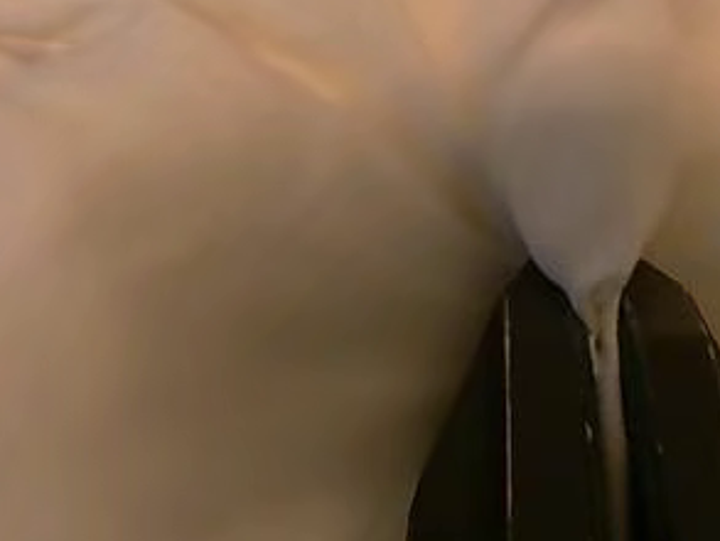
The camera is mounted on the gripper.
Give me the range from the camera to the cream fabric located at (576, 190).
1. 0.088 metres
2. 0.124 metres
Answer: 1.
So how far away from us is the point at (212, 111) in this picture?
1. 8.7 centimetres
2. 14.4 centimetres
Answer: 1.
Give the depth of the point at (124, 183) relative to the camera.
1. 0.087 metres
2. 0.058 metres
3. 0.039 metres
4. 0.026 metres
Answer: 1.
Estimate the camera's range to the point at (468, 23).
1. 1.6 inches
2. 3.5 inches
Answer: 2.
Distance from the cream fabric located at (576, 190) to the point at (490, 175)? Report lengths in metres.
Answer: 0.008 metres.
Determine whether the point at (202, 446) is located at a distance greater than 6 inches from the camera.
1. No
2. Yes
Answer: 1.
